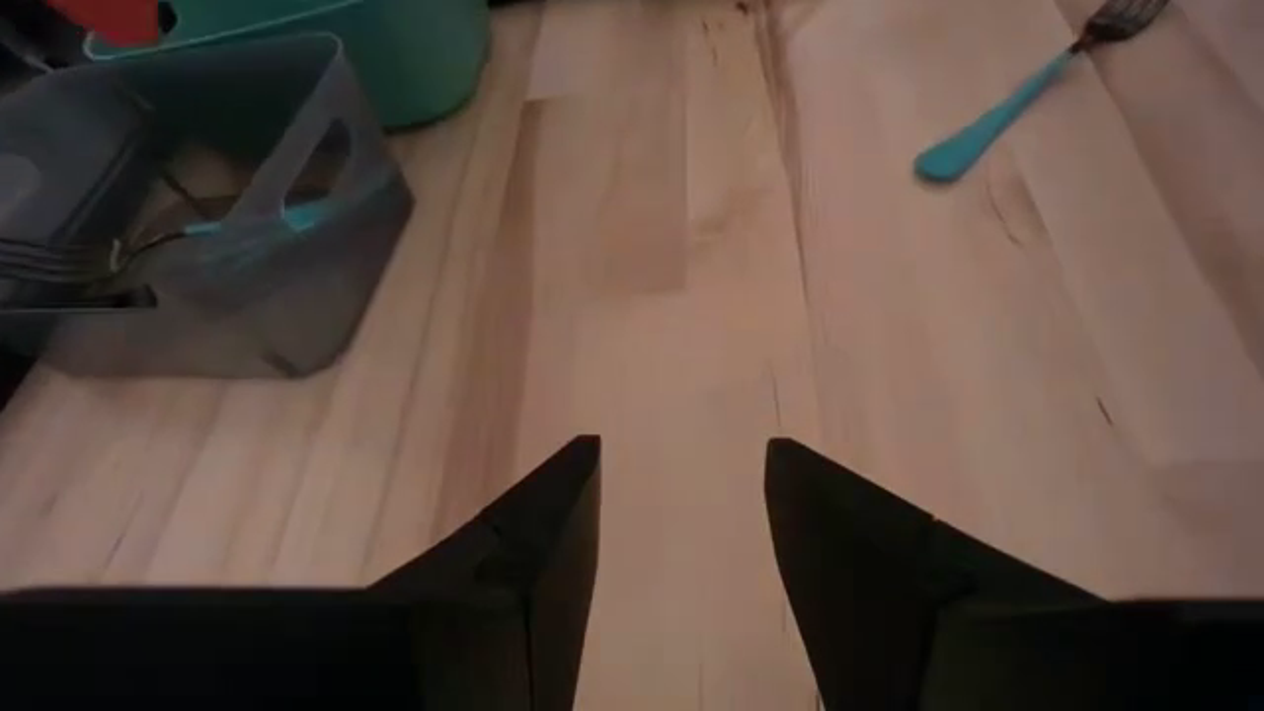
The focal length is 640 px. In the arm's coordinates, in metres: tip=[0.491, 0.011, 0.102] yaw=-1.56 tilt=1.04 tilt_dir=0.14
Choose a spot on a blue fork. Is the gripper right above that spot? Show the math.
Blue fork: at (972, 145)
Going straight down, the gripper lands at: (747, 639)
Gap right in the picture ≈ 0.120 m
Gap up in the picture ≈ 0.190 m
Picture right, in the arm's axes = (cos(yaw), sin(yaw)) = (cos(-1.56), sin(-1.56)) = (0.011, -1.000)
Picture up, in the arm's axes = (-sin(yaw), cos(yaw)) = (1.000, 0.011)
Move = gap right * picture right + gap up * picture up = 0.120 * (0.011, -1.000) + 0.190 * (1.000, 0.011) = (0.191, -0.118) m
Target = tip + move = (0.491, 0.011) + (0.191, -0.118) = (0.682, -0.107) m
Distance to move = sqrt(0.191^2 + (-0.118)^2) = 0.225 m
Lined up (within 0.02 m)? 0.225 >= 0.02, so no
